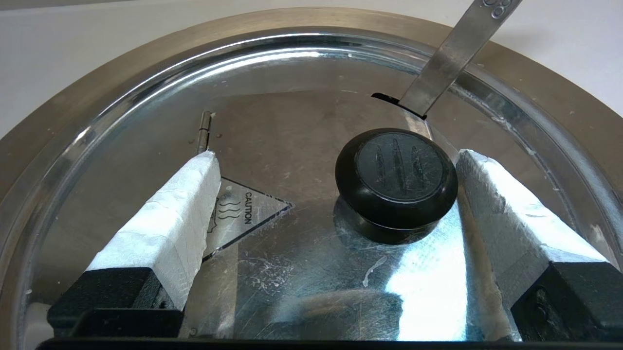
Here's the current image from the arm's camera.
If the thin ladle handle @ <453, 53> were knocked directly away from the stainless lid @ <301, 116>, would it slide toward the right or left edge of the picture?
right
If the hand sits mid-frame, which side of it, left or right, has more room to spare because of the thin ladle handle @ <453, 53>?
left
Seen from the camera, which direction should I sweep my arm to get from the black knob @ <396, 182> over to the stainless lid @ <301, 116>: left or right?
left
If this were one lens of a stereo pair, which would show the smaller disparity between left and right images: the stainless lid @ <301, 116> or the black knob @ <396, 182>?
the stainless lid
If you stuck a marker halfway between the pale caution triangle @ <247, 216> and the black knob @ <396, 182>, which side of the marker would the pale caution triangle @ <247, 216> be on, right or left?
left
